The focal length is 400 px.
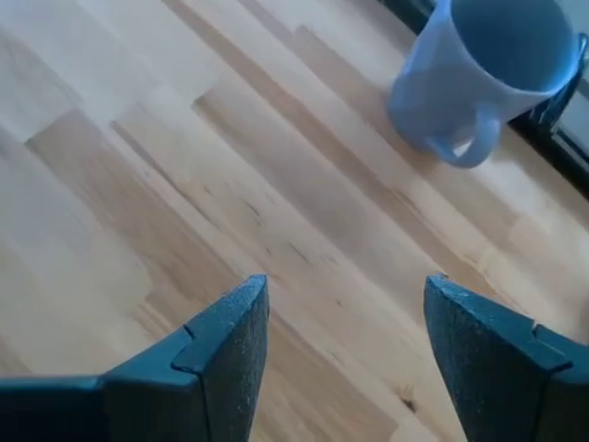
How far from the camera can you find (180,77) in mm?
276

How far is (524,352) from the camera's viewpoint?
0.062 meters

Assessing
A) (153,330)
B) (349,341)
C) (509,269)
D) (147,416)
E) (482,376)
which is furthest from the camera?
(509,269)

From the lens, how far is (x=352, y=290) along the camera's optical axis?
263mm

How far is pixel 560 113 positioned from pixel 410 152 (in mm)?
119

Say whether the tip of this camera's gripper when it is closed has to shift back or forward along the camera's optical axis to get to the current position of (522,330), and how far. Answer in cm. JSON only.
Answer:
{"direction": "back", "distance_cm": 3.8}

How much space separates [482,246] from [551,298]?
68 millimetres

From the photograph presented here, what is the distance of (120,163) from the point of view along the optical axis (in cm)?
25.3

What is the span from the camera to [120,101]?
26.3cm

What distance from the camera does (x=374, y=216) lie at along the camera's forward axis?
0.916ft

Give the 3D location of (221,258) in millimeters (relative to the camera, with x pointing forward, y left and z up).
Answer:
(251, 45, -23)

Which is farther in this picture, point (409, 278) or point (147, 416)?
point (409, 278)

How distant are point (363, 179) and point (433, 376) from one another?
0.142 metres

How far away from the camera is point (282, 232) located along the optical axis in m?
0.263

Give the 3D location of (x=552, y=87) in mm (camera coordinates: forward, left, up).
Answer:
(216, -146, 75)

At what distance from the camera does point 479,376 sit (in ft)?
0.248

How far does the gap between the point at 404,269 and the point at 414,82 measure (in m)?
0.124

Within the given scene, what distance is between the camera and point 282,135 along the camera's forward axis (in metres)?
0.280

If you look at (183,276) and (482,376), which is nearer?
(482,376)

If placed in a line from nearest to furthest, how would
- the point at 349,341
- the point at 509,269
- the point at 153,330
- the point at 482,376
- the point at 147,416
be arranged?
the point at 147,416 → the point at 482,376 → the point at 153,330 → the point at 349,341 → the point at 509,269

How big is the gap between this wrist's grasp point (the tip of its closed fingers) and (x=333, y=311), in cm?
15.4

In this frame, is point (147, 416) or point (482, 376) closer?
point (147, 416)

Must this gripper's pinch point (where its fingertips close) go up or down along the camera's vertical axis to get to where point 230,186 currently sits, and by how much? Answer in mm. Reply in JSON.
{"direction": "up", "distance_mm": 42}

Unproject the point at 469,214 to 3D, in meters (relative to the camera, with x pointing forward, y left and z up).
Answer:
(0.295, -0.133, 0.005)

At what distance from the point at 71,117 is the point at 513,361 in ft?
0.898

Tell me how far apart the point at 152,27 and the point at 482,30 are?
22.6cm

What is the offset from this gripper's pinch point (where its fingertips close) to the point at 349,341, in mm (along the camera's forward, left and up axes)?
(145, -19, -59)
